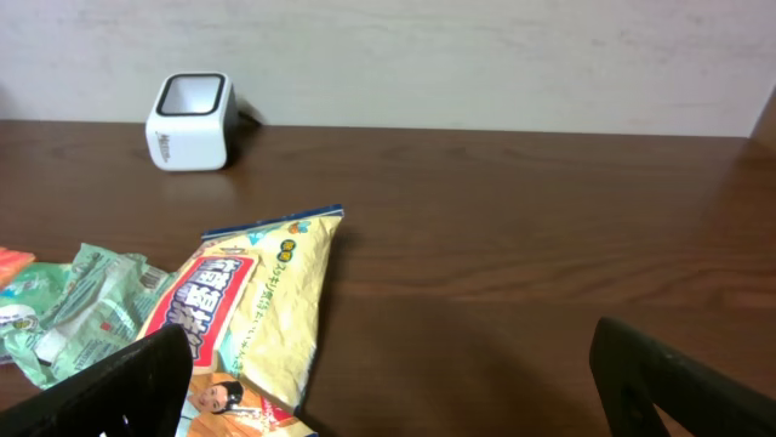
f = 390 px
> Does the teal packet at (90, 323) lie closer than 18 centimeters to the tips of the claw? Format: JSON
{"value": false}
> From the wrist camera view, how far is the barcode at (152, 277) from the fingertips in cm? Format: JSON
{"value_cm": 26.5}
